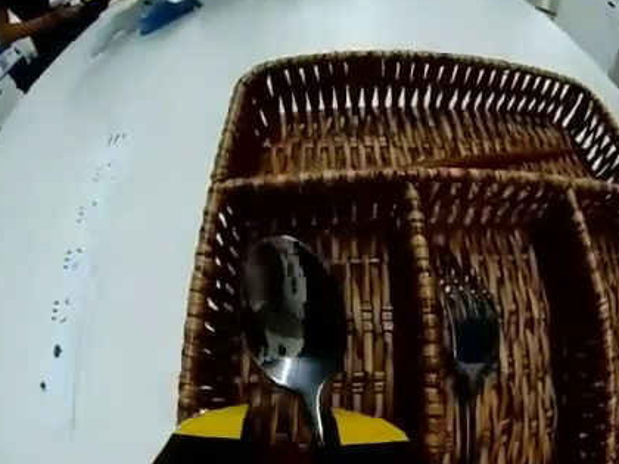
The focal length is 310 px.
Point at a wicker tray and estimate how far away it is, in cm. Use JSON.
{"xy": [391, 108], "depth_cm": 18.7}
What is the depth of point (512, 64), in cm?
13.6
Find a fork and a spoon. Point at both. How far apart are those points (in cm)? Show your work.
Fork: at (473, 317), depth ≈ 11.4 cm
Spoon: at (294, 302), depth ≈ 10.9 cm
Difference in the image plane ≈ 7.6 cm
Depth difference = 11.4 - 10.9 = 0.5 cm
Distance = √(difference in the image plane² + depth difference²) = √(7.6² + 0.5²) = 7.6 cm
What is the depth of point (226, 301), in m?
0.133
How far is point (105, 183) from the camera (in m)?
0.230
